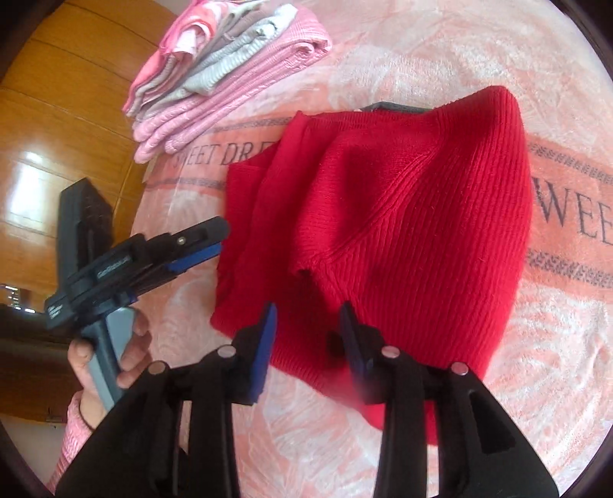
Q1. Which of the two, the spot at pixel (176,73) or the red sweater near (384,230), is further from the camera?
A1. The spot at pixel (176,73)

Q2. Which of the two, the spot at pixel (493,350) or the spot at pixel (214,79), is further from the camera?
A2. The spot at pixel (214,79)

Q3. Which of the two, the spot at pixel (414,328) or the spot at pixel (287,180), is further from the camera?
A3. The spot at pixel (287,180)

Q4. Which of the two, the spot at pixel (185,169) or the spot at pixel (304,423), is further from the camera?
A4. The spot at pixel (185,169)

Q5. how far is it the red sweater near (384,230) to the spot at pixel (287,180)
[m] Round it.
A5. 0.14 meters

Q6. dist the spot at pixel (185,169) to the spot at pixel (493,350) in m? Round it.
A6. 0.52 meters

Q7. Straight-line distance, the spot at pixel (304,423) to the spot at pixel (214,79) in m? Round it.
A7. 0.46 meters

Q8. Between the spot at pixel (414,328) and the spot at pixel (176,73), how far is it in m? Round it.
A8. 0.48 meters

